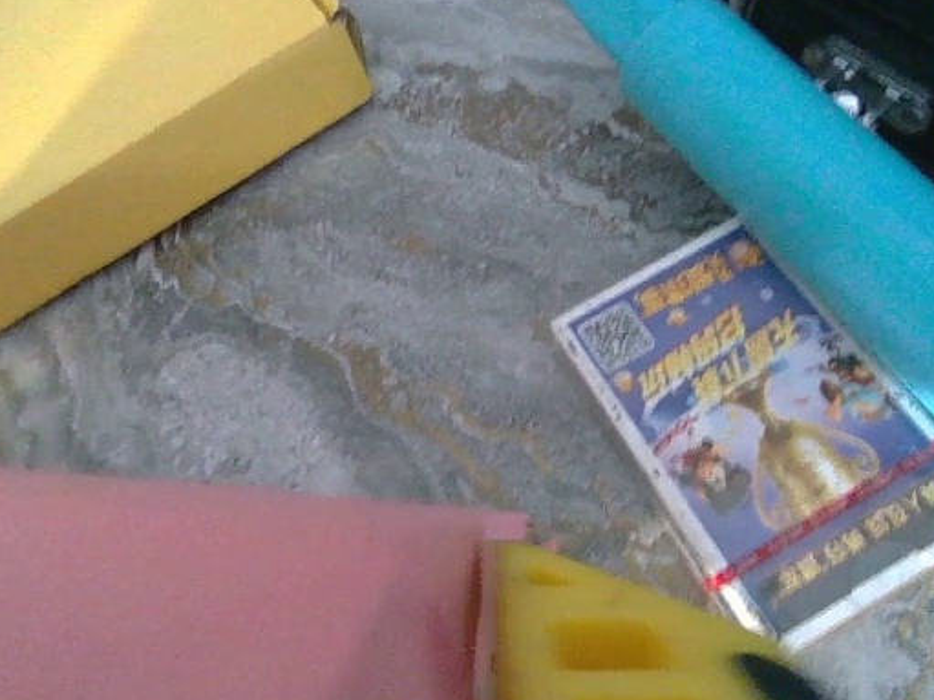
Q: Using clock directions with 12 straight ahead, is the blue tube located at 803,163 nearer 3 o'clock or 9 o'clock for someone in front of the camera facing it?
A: 9 o'clock
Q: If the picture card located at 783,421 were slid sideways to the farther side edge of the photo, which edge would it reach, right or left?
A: Left
